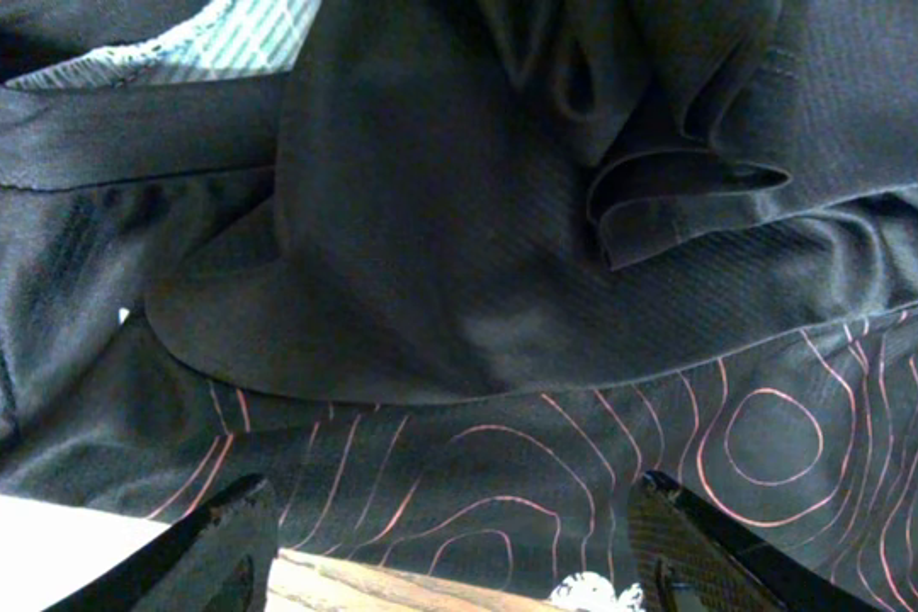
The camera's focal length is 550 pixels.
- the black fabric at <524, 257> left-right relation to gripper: right
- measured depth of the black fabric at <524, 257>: 4 inches
